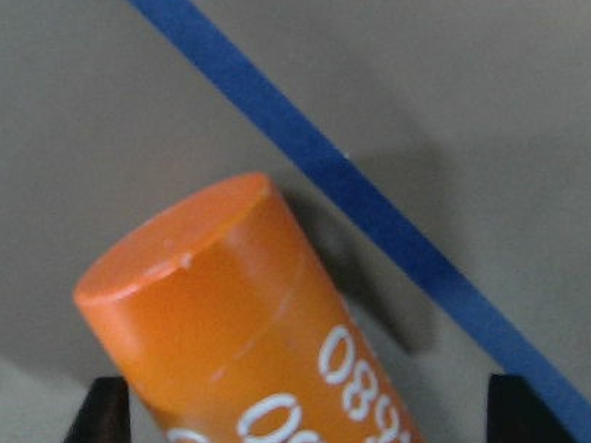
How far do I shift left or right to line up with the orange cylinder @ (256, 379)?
1.3 centimetres to the left
